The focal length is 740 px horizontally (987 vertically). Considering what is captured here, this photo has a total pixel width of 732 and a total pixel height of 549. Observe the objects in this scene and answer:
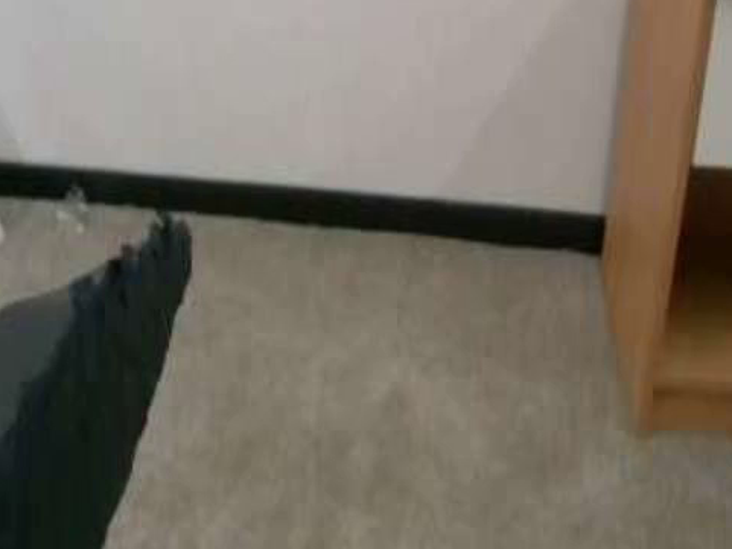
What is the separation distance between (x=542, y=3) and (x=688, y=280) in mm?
356

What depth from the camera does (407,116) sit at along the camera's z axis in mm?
1144

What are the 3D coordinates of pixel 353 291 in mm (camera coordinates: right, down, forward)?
(-14, 16, 1109)

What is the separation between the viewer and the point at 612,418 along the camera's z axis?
895 mm

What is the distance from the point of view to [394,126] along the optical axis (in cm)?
115.5

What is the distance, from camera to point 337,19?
1.100m

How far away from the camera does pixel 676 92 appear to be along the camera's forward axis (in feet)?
2.507

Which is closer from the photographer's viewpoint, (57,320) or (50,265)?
(57,320)

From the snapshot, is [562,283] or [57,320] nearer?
[57,320]

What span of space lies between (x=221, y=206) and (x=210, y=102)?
0.441 feet

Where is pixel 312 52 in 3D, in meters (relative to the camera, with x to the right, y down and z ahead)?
(-0.077, -0.255, 1.131)

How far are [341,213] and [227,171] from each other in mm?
196

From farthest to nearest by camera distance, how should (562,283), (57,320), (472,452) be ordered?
(562,283) → (472,452) → (57,320)

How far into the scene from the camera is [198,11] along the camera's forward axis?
3.734 ft

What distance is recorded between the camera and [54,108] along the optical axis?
1.262 meters

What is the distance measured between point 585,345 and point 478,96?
1.066 feet

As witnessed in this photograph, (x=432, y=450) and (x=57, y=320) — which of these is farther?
(x=432, y=450)

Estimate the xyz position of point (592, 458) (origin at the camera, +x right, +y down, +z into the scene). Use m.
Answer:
(0.265, 0.159, 0.845)

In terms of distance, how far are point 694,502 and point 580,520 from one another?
0.433ft

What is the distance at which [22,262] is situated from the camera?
1184mm

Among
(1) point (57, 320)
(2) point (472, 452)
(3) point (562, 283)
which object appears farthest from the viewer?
(3) point (562, 283)

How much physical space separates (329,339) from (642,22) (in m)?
0.521

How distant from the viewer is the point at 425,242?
1196 millimetres
